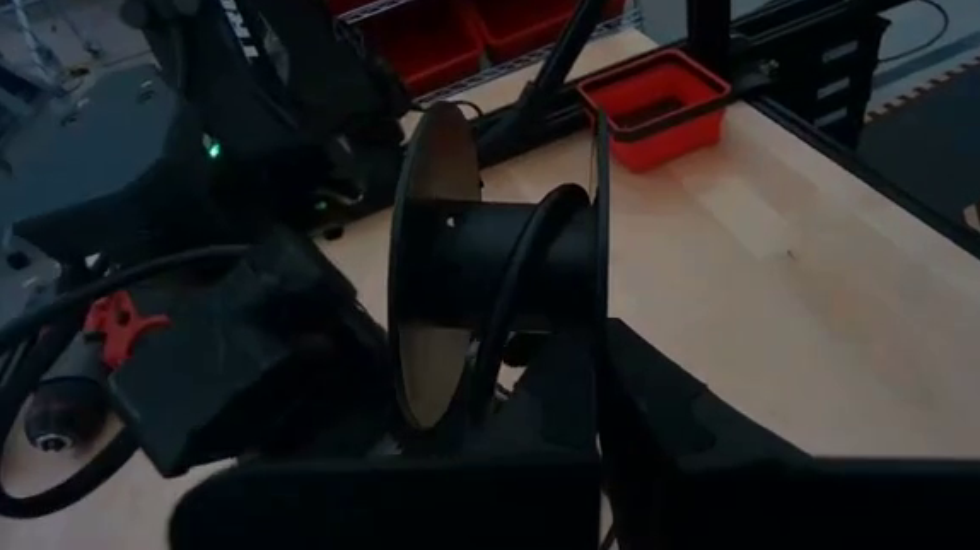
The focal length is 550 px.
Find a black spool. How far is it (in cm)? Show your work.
Pixel: (497, 262)
Endpoints: (389, 265), (606, 271)
Size in the image = sqrt((606 - 389)^2 + (271 - 265)^2) = 217 px
Real size: about 4.3 cm
Depth = focal length * real size / size in the image = 550 * 4.3 / 217 = 10.9 cm
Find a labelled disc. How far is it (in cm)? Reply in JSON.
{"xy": [439, 176], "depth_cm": 12.9}
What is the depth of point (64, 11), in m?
3.544
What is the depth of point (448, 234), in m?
0.123
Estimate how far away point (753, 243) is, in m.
0.420
